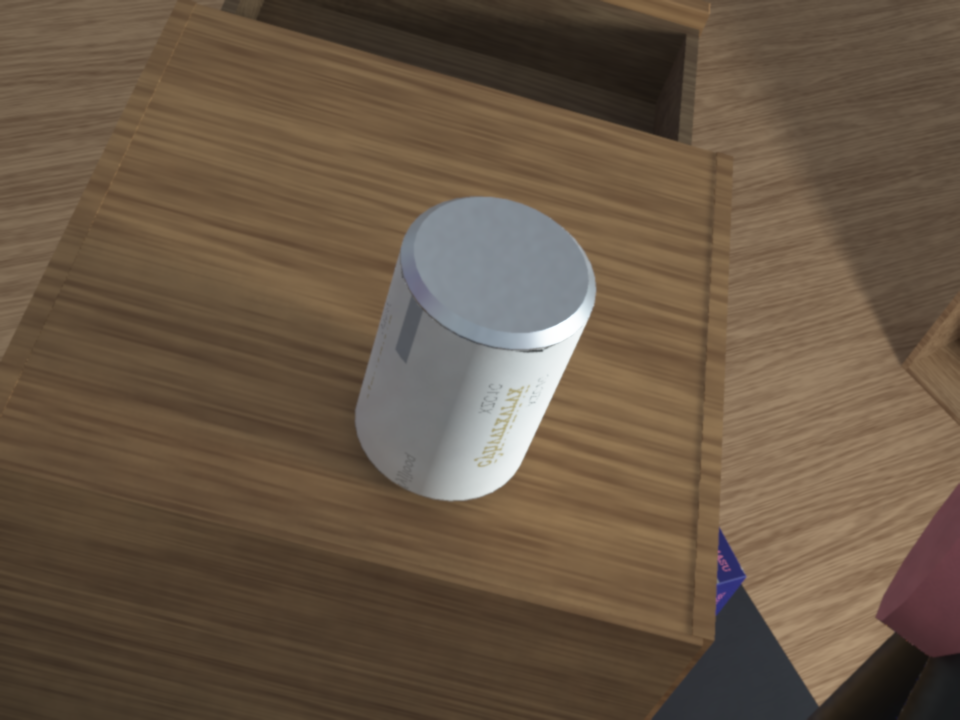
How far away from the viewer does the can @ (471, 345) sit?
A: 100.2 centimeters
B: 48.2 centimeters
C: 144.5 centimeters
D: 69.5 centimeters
B
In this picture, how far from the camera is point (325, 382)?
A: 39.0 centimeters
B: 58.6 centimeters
B
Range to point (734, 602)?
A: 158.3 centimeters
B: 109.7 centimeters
B
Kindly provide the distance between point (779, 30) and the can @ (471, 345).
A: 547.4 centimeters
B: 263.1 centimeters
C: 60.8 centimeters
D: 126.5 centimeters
B
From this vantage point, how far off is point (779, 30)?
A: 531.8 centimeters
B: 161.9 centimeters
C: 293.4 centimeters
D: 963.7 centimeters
C
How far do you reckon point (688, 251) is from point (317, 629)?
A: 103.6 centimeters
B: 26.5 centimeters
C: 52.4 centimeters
B
